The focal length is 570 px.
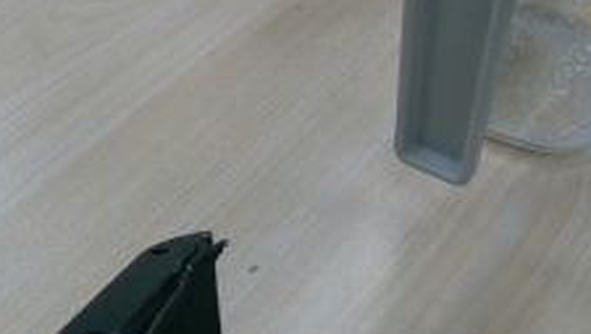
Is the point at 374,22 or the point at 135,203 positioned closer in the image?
the point at 135,203

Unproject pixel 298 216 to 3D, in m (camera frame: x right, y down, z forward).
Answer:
(0.001, 0.015, 0.174)

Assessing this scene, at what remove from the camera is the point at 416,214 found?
169 mm

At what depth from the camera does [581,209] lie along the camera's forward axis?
162 mm

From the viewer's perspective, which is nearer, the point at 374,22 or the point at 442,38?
the point at 442,38

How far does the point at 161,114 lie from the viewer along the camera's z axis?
8.19 inches

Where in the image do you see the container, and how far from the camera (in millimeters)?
(589, 53), 146 millimeters

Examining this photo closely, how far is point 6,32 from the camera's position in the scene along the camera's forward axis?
24.7 cm

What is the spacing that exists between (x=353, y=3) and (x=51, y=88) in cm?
11.8

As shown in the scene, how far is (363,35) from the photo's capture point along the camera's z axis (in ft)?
0.732

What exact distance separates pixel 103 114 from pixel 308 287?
4.00 inches

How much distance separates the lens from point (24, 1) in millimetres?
260

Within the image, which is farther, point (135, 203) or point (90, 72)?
point (90, 72)

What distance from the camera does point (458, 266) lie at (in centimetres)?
15.6

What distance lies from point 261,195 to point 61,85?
3.66 inches

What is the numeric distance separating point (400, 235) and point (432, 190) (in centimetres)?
1.9

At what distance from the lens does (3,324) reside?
0.538 ft

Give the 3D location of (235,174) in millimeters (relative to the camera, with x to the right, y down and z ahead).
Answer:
(-19, 3, 187)

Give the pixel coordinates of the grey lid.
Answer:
(460, 38)
